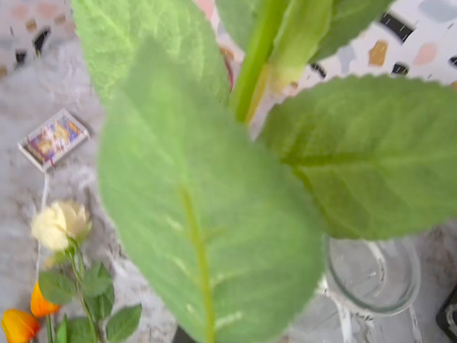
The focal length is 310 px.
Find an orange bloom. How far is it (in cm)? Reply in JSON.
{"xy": [19, 324], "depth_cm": 35.9}
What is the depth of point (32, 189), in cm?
46.8
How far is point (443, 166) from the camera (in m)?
0.062
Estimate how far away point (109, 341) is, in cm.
38.8
